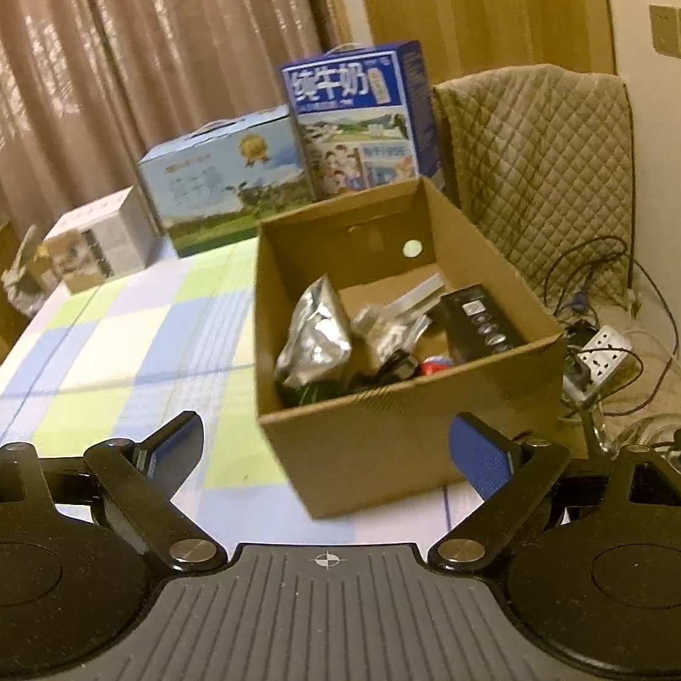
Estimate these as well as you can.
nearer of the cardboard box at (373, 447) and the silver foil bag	The cardboard box.
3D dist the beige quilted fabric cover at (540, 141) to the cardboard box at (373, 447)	70.5 cm.
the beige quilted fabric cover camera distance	74.5 cm.
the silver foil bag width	6.7 cm.
